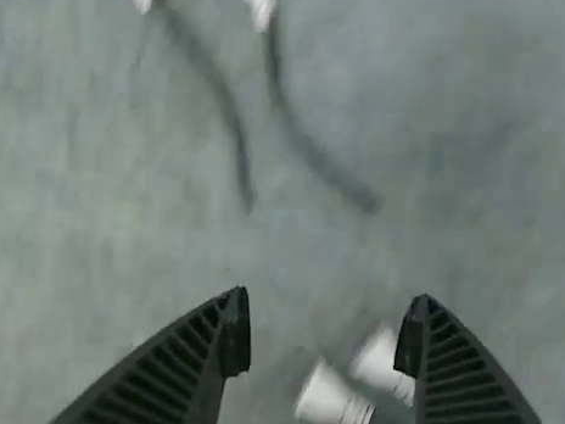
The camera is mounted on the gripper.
Input: From this vantage point, how far off is the point at (x=543, y=294)?
[a] 468 millimeters [b] 308 millimeters
Output: b
Input: From this vantage point, how far off is the point at (x=499, y=132)?
[a] 600 millimeters [b] 157 millimeters [c] 1174 millimeters [d] 307 millimeters
Output: d
Input: From this vantage point, how far off is the point at (x=134, y=308)?
[a] 1276 millimeters [b] 604 millimeters [c] 286 millimeters [d] 2697 millimeters
Output: c
